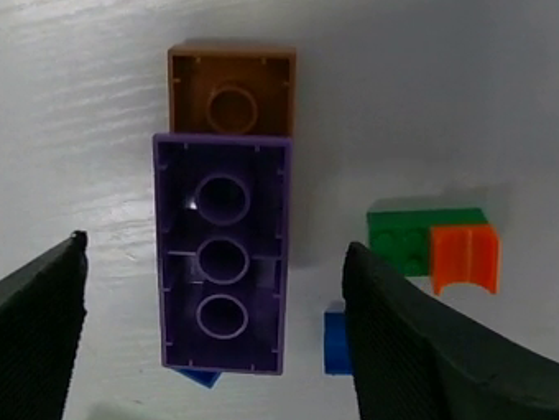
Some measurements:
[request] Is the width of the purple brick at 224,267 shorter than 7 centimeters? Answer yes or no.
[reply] Yes
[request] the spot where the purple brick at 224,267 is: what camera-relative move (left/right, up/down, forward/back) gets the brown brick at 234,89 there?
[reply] 0.2 centimeters left, 4.4 centimeters down and 0.1 centimeters back
